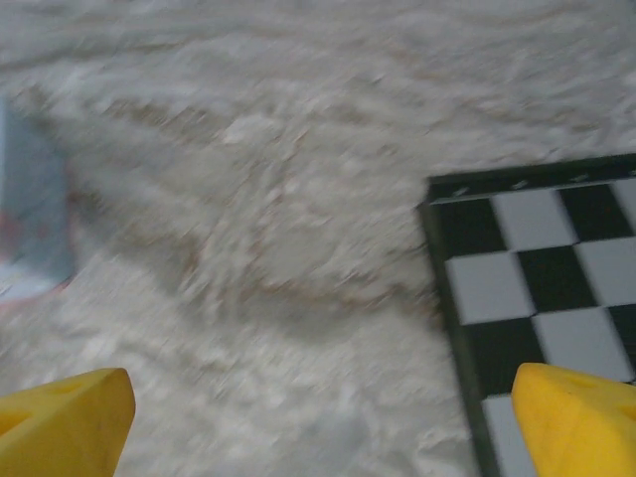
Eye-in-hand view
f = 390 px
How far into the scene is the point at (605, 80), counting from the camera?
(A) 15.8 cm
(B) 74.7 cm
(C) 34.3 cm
(C)
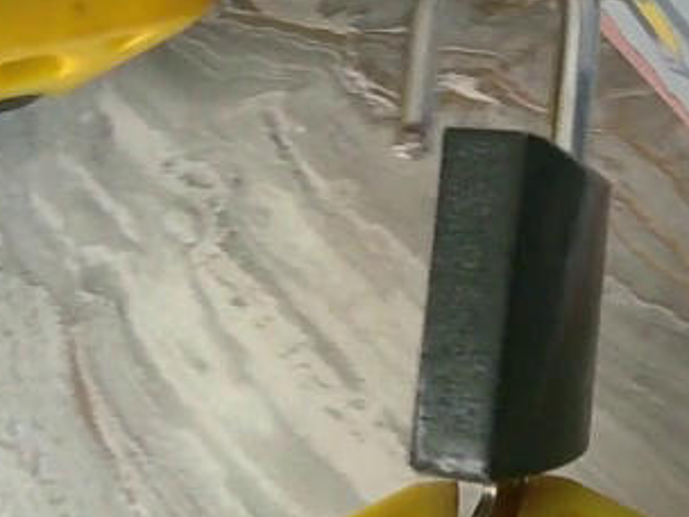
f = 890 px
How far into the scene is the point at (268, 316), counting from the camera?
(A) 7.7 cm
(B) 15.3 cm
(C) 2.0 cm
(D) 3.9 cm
(B)
